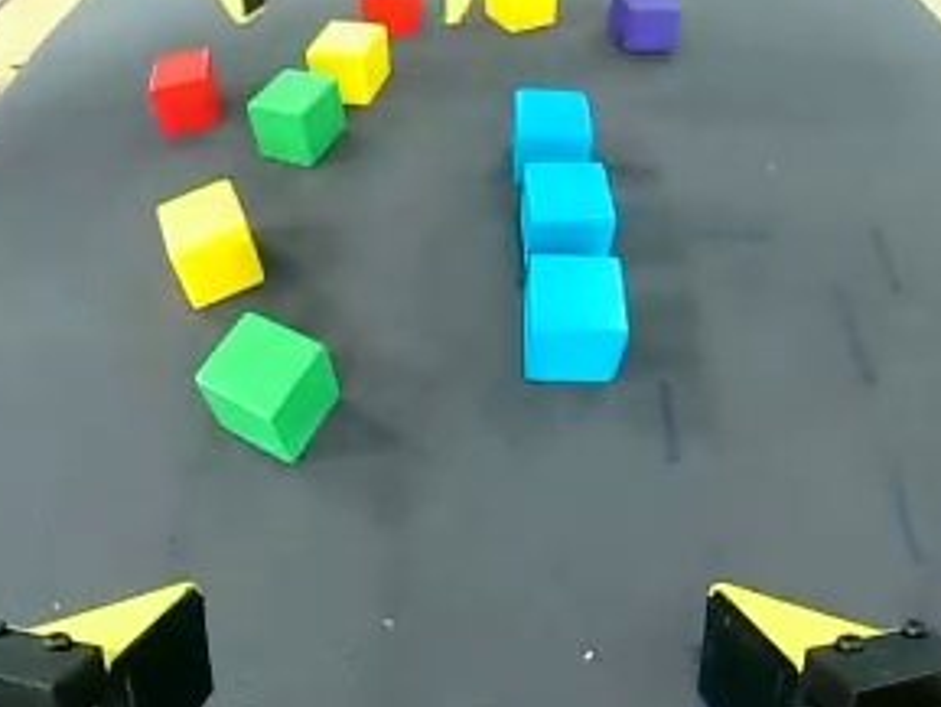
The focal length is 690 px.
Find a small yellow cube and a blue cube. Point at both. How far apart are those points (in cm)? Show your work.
Small yellow cube: pixel (210, 239), depth: about 22.6 cm
Blue cube: pixel (571, 294), depth: about 21.1 cm
Offset in the image plane: about 12.4 cm
Depth offset = 22.6 - 21.1 = 1.5 cm
Distance = sqrt(offset in the image plane^2 + depth offset^2) = sqrt(12.4^2 + 1.5^2) = 12.5 cm
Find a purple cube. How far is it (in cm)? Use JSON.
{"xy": [643, 11], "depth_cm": 32.4}
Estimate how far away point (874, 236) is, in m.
0.271
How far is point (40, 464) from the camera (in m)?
0.209
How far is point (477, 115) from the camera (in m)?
0.311
